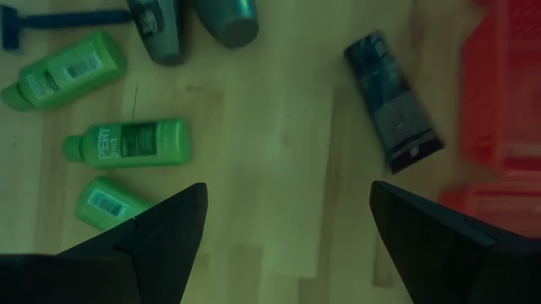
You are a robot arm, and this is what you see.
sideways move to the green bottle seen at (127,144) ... Left 11.7cm.
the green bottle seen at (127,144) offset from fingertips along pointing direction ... 9.8cm.
